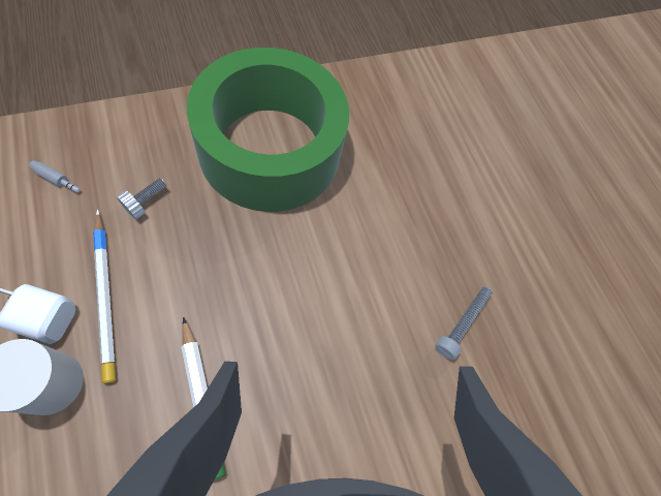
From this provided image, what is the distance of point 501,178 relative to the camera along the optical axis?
358mm

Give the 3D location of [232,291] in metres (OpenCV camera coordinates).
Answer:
(-0.065, 0.029, 0.294)

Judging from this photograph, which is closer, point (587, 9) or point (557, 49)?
point (557, 49)

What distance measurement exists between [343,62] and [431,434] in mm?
305

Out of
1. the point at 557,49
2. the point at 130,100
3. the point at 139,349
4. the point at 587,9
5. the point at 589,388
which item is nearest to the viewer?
the point at 139,349

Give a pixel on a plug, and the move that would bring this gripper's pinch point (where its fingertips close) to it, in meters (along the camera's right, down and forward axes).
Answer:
(52, 175), offset (-0.197, -0.102, 0.142)

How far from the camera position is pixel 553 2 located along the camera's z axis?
5.411ft

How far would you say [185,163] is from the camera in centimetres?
32.8

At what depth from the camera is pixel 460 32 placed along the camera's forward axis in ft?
5.00

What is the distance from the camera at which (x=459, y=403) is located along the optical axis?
0.506 ft

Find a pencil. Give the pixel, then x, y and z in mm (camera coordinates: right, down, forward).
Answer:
(103, 304), at (-141, 35, 274)

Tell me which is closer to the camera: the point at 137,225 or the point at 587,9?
the point at 137,225

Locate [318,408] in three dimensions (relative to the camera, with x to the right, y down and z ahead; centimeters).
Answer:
(-0.7, 9.9, 27.2)

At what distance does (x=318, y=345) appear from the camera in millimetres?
287

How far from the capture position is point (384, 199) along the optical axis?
33.6cm

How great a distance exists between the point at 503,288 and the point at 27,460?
0.32 metres

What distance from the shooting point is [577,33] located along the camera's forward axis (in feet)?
1.44

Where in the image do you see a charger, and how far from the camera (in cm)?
(36, 313), 24.9 cm

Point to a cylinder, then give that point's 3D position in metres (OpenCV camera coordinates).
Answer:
(37,378), at (-0.148, 0.066, 0.222)

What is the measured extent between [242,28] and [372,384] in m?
1.41

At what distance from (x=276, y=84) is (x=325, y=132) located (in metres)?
0.07

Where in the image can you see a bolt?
[463,326]
